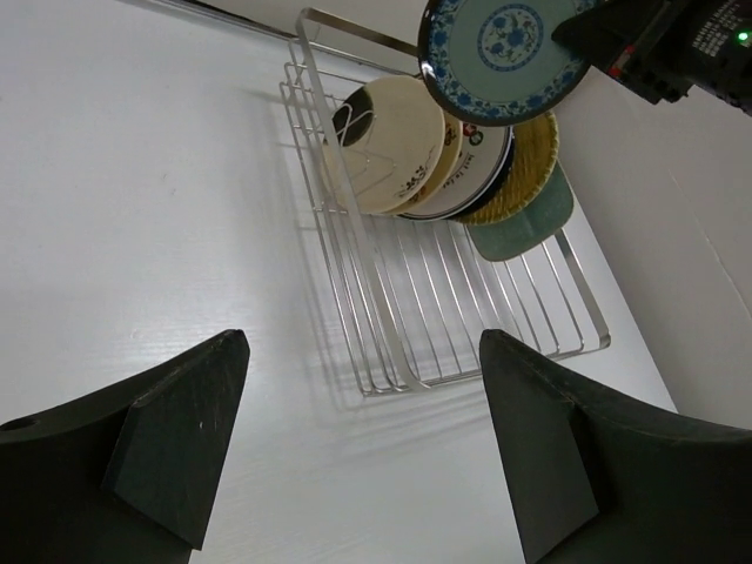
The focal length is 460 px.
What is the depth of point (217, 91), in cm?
49.2
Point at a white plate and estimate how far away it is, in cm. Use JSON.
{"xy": [393, 126], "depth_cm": 49.2}
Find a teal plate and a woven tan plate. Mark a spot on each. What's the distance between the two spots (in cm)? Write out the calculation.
Teal plate: at (499, 241), depth ≈ 55.9 cm
Woven tan plate: at (536, 135), depth ≈ 52.6 cm
Difference in the image plane ≈ 12.3 cm
Depth difference = 55.9 - 52.6 = 3.3 cm
Distance = √(difference in the image plane² + depth difference²) = √(12.3² + 3.3²) = 12.7 cm
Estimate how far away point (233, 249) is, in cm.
42.2
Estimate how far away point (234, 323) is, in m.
0.393
